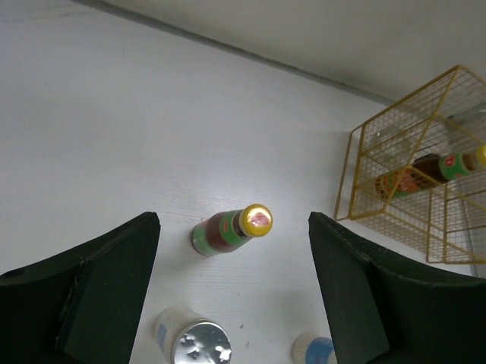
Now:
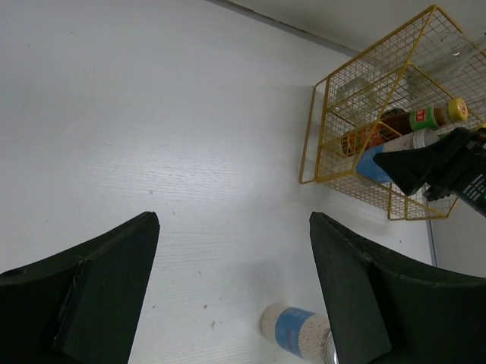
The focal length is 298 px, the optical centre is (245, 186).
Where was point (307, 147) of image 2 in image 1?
[343, 187]
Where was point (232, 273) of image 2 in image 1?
[267, 298]
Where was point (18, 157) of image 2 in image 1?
[103, 184]
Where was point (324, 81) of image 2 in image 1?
[360, 128]
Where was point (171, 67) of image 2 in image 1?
[225, 116]
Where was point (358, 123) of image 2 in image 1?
[391, 166]
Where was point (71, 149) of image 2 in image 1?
[141, 180]
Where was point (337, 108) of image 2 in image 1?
[371, 152]
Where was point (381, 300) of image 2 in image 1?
on the gripper
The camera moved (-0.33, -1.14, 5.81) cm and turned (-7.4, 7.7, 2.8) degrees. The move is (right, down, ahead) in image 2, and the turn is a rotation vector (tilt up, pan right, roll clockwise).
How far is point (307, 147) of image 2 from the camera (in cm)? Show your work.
Same point in image 1: (343, 187)
Lens distortion: small
With the camera's turn undone = (343, 187) rotated by (7.4, -7.7, -2.8) degrees = (300, 145)
Shift in x = 300 - 307 = -7 px, too small to triangulate
Estimated depth ≈ 55.1 cm
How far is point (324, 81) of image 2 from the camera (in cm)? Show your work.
Same point in image 1: (360, 128)
Lens distortion: small
With the camera's turn undone = (360, 128) rotated by (7.4, -7.7, -2.8) degrees = (315, 85)
Shift in x = 315 - 324 = -9 px, too small to triangulate
Estimated depth ≈ 60.8 cm
